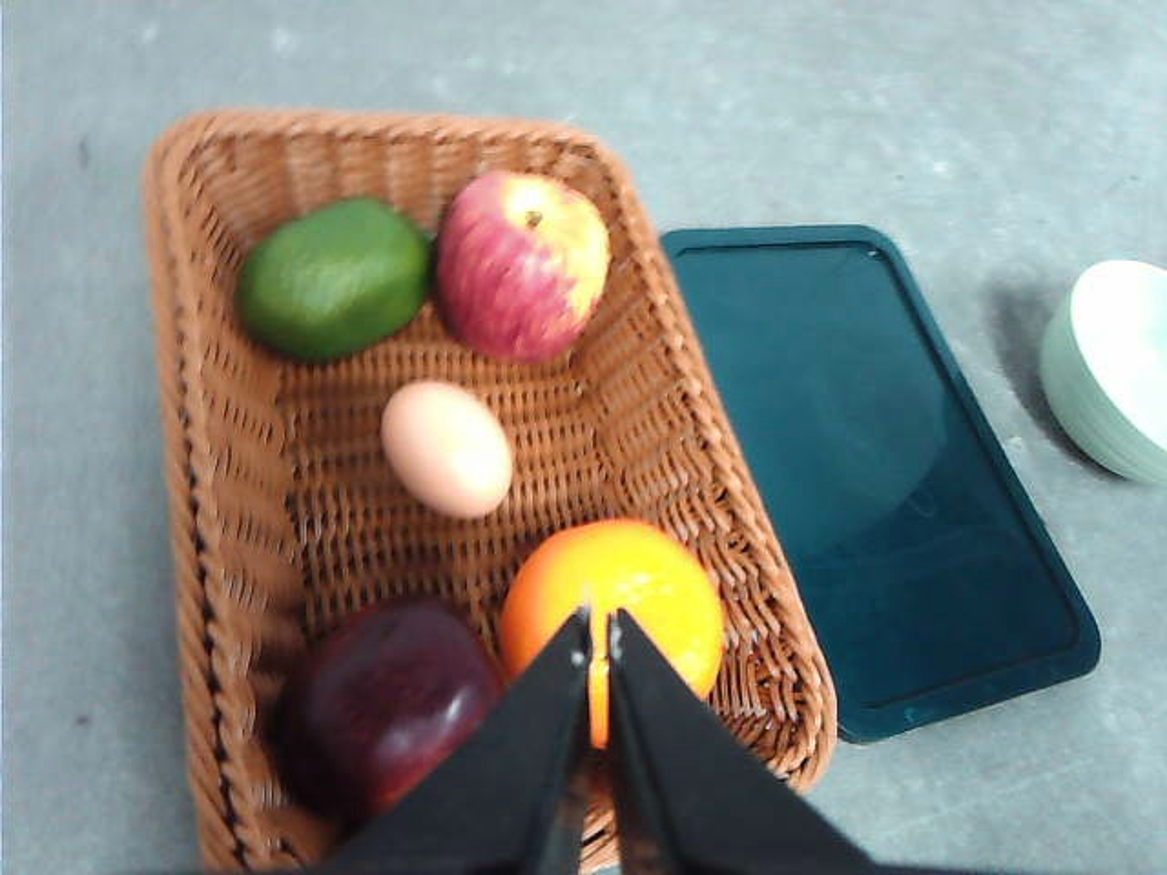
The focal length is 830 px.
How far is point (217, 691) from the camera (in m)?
0.235
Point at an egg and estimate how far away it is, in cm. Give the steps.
Position in the image: (447, 451)
Endpoints: (394, 395), (500, 501)
Apparent size = √((500 - 394)² + (501 - 395)²) = 150 px
Physical size ≈ 5.7 cm
Distance = focal length · physical size / apparent size = 830 · 5.7 / 150 = 31.5 cm
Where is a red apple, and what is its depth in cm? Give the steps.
Position in the image: (524, 237)
Endpoints: (505, 358), (535, 176)
Apparent size = √((535 - 505)² + (358 - 176)²) = 184 px
Physical size ≈ 7.7 cm
Distance = focal length · physical size / apparent size = 830 · 7.7 / 184 = 34.7 cm
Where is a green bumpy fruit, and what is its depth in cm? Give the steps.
Position in the image: (338, 277)
Endpoints: (245, 325), (424, 235)
Apparent size = √((424 - 245)² + (325 - 235)²) = 200 px
Physical size ≈ 7.8 cm
Distance = focal length · physical size / apparent size = 830 · 7.8 / 200 = 32.4 cm
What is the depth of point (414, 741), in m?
0.237
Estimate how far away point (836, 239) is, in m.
0.489
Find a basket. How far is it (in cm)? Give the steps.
Position in the image: (298, 529)
Endpoints: (170, 501), (725, 416)
Apparent size = √((725 - 170)² + (501 - 416)²) = 561 px
Physical size ≈ 19.8 cm
Distance = focal length · physical size / apparent size = 830 · 19.8 / 561 = 29.3 cm
